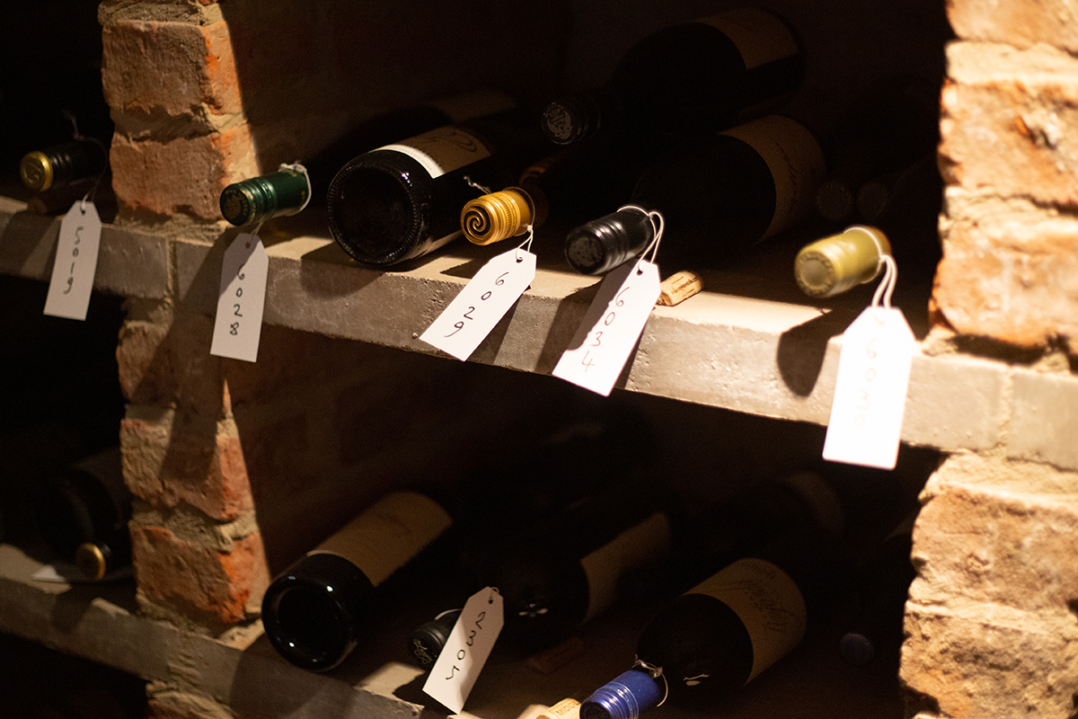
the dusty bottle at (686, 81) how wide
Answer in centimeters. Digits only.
7
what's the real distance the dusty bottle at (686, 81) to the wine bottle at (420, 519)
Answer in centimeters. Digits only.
35
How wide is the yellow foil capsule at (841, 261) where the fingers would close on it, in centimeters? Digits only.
3
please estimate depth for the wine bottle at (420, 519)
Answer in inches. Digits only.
40
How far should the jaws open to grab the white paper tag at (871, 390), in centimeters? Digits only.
3
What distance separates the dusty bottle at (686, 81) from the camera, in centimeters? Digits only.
93
